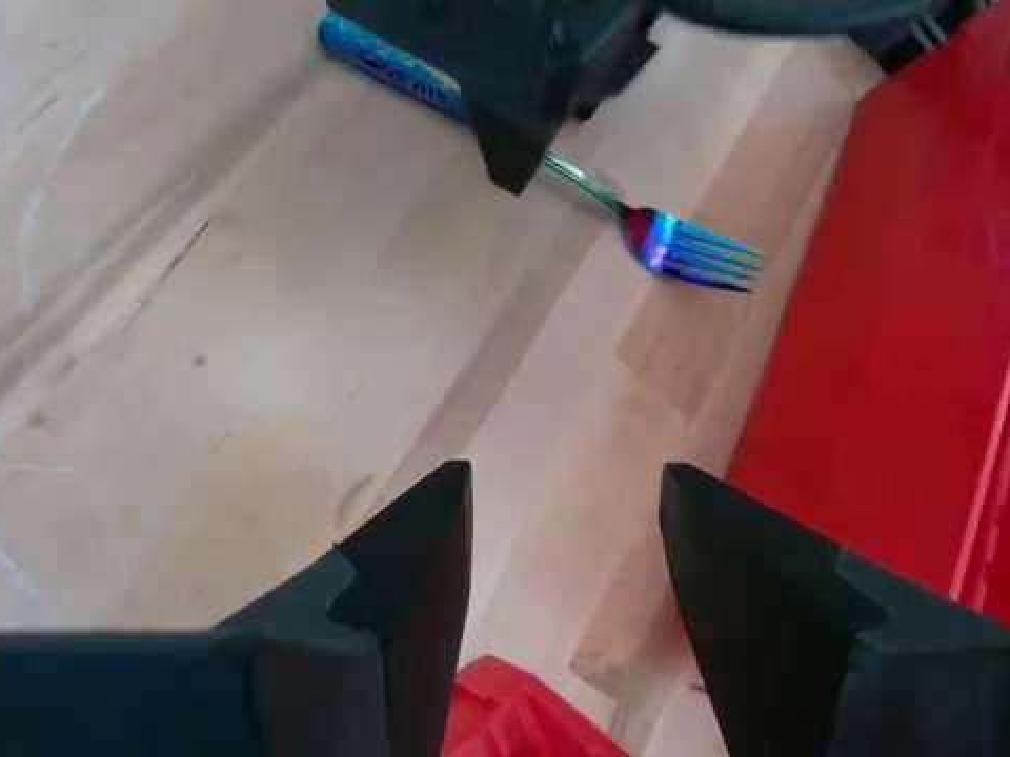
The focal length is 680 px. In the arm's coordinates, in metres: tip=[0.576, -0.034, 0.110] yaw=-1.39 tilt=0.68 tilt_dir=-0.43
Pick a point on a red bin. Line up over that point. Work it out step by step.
Red bin: at (975, 316)
Spot straight below the gripper: (390, 493)
Offset right in the image ≈ 0.151 m
Offset up in the image ≈ 0.051 m
Image right, in the arm's axes = (cos(yaw), sin(yaw)) = (cos(-1.39), sin(-1.39)) = (0.180, -0.984)
Image up, in the arm's axes = (-sin(yaw), cos(yaw)) = (0.984, 0.180)
Move = offset right * image right + offset up * image up = 0.151 * (0.180, -0.984) + 0.051 * (0.984, 0.180) = (0.077, -0.139) m
Goal = tip + move = (0.576, -0.034) + (0.077, -0.139) = (0.653, -0.173) m
Distance to move = sqrt(0.077^2 + (-0.139)^2) = 0.159 m
Lined up to begin with (within 0.02 m)? 0.159 >= 0.02, so no
